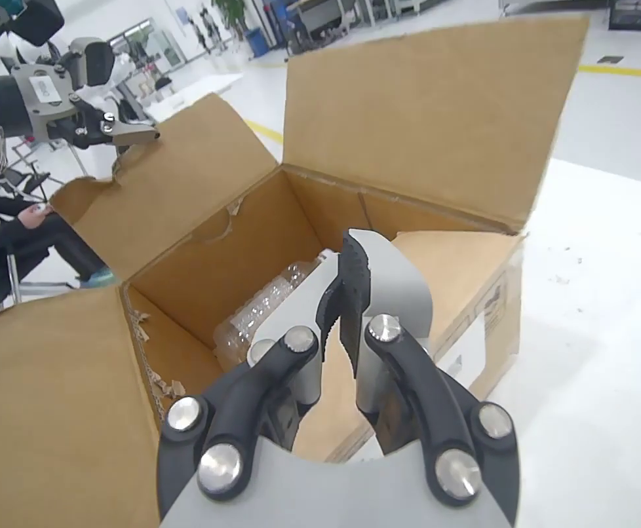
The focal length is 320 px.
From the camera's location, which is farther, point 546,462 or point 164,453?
point 546,462

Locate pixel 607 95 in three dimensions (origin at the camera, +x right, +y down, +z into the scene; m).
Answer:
(1.482, -0.875, 1.419)

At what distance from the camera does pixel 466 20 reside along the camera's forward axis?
306.8 centimetres

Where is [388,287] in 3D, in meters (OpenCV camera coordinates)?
(0.020, 0.008, 0.096)

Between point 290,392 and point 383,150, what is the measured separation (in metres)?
0.229

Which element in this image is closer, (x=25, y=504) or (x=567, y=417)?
(x=25, y=504)

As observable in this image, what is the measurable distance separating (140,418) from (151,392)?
25 millimetres

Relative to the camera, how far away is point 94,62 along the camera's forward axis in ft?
1.199

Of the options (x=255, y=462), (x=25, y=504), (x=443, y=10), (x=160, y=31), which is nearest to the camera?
(x=255, y=462)

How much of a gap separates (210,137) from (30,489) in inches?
13.55

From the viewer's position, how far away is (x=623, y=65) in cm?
152.7

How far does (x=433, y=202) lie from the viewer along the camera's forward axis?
0.227 metres

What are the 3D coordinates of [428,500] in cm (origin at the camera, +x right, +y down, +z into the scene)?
(1.9, 4.4, 5.5)

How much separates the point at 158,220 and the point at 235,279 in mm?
110

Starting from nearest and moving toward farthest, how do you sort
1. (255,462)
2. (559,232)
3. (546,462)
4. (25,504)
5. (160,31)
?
(255,462) → (25,504) → (546,462) → (559,232) → (160,31)

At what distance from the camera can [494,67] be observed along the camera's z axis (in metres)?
0.171

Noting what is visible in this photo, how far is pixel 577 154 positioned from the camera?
4.097ft

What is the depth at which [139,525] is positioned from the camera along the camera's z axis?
0.150m

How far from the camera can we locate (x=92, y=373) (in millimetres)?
229

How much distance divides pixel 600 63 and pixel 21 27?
257.2cm

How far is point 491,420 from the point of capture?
0.067m

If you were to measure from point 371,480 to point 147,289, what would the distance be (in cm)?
36.8

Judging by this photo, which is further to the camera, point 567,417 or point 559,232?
point 559,232
